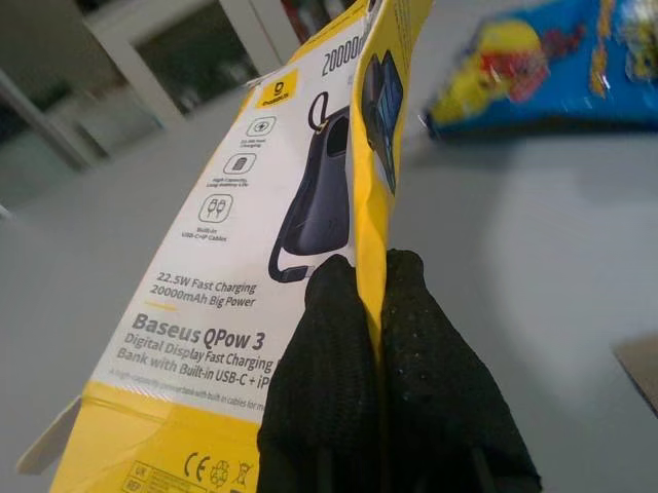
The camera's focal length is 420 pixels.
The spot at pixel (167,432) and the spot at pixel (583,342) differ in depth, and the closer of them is the spot at pixel (167,432).
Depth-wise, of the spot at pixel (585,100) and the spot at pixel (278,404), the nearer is the spot at pixel (278,404).
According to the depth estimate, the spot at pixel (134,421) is 117 mm from the camera.
